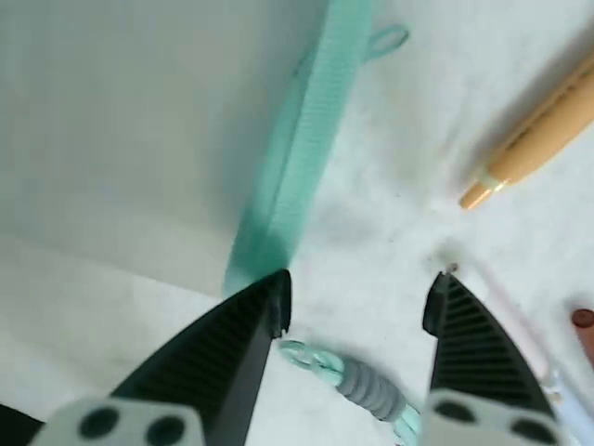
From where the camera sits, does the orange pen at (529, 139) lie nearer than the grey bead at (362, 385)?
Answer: yes
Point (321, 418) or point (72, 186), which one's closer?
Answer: point (72, 186)
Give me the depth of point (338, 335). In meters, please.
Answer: 0.180
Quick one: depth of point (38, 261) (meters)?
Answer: 0.179
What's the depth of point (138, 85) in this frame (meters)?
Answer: 0.124
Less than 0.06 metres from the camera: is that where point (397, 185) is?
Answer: no
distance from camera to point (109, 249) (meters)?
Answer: 0.168
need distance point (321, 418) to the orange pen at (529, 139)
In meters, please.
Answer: 0.171
